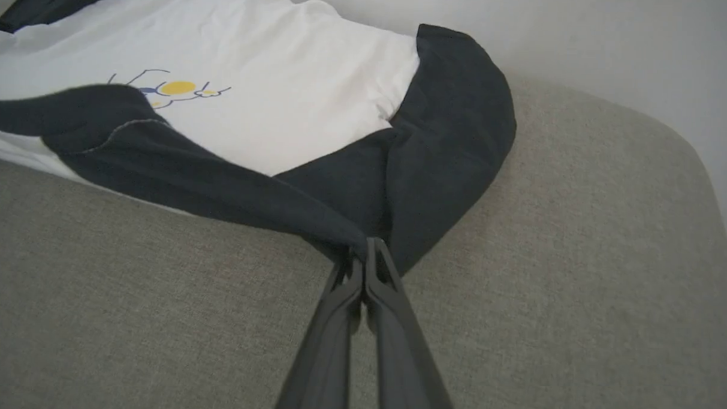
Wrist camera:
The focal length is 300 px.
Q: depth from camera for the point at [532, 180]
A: 248mm, roughly.
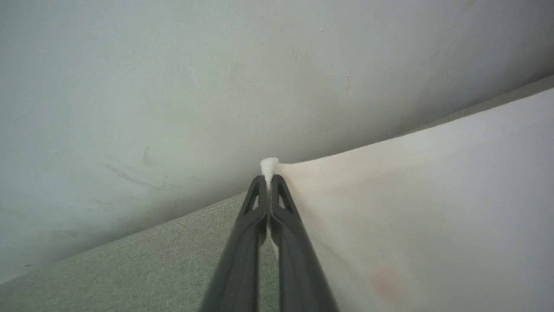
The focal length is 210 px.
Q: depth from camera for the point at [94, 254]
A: 192mm, roughly.
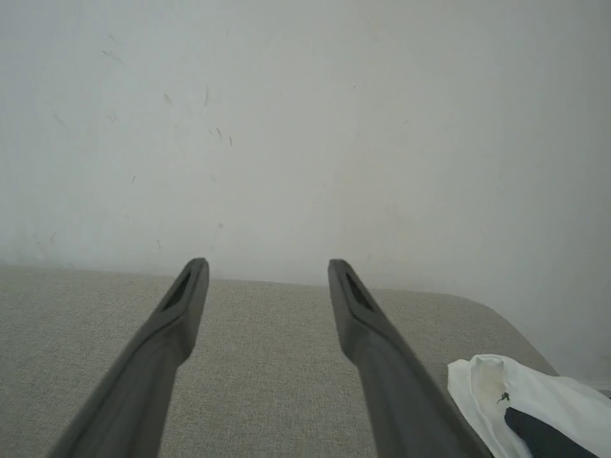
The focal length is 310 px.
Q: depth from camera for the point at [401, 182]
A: 538mm, roughly.
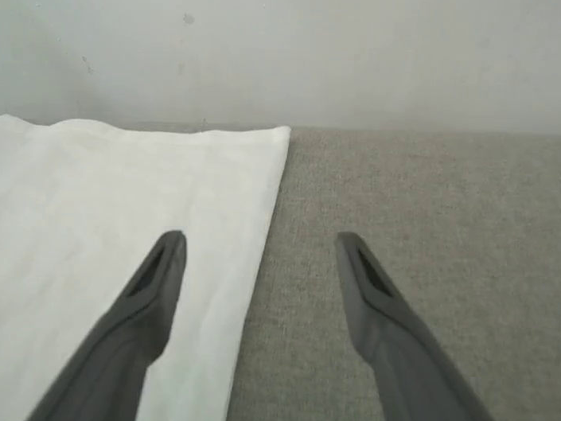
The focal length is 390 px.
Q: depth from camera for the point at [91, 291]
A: 183mm, roughly.
